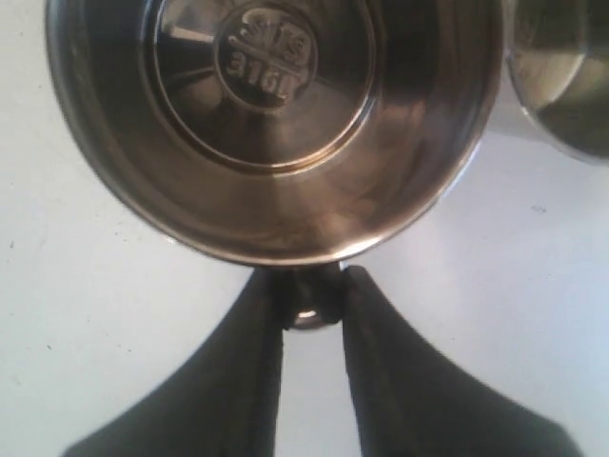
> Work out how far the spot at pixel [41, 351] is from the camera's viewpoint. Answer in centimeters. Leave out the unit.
20.4
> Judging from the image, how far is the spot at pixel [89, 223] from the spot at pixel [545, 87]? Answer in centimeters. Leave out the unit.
20.5
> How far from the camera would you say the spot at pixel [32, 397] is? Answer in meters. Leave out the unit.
0.207
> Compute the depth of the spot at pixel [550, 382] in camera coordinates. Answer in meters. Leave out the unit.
0.247
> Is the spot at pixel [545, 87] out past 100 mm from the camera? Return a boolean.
True
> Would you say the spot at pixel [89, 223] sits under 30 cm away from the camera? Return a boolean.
True
